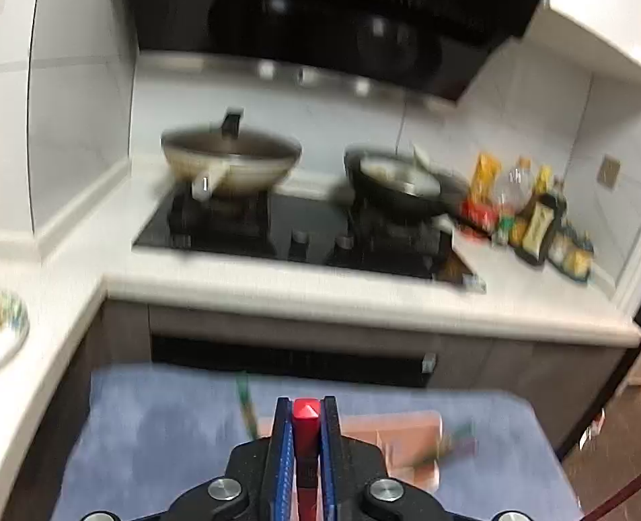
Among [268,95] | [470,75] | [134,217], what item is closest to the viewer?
[134,217]

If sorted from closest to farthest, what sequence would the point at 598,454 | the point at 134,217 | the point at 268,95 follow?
1. the point at 134,217
2. the point at 268,95
3. the point at 598,454

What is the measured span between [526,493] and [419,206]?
2.015 feet

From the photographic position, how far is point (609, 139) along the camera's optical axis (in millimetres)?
1074

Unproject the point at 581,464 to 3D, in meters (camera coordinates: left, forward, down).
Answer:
(-1.222, 1.460, 0.897)

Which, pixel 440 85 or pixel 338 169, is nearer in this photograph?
pixel 440 85

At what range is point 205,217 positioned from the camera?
89.7 centimetres

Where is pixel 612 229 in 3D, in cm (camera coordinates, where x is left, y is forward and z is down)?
(-90.5, 105.3, -11.8)

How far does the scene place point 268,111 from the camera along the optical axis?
1120 mm

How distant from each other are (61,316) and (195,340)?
0.908 feet

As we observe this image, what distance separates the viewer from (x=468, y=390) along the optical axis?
0.90m

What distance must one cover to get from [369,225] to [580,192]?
2.689ft

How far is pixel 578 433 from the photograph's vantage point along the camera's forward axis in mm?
1104

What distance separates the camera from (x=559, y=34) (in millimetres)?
859

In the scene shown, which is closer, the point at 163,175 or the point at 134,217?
the point at 134,217

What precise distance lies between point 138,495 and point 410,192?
29.59 inches

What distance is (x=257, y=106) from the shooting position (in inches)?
43.71

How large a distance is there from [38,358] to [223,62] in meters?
0.86

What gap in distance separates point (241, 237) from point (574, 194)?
1.14 m

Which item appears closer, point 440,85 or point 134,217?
point 134,217

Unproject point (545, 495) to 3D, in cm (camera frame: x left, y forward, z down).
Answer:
(-33.3, 46.6, 33.0)

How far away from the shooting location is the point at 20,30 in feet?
1.47

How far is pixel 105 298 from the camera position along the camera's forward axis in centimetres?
67.7
